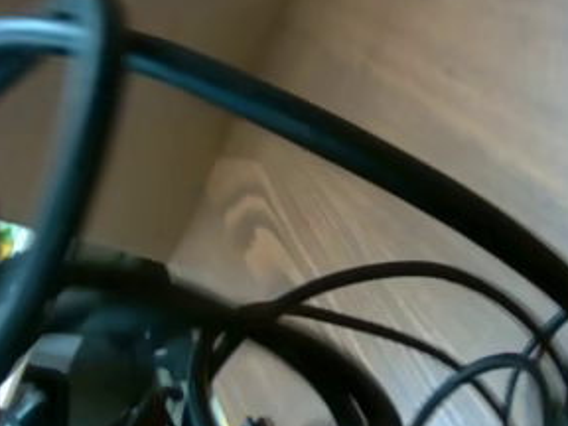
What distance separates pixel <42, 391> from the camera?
2.57 m

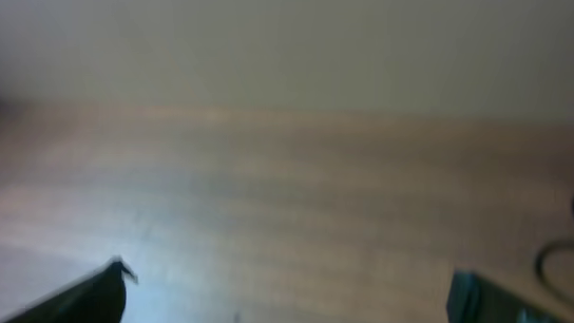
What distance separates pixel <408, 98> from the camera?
0.62 m

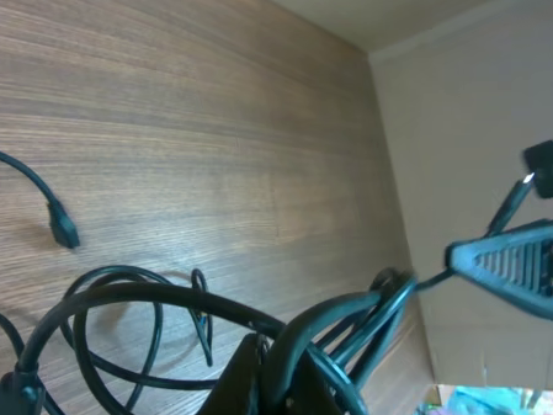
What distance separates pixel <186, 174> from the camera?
0.45 m

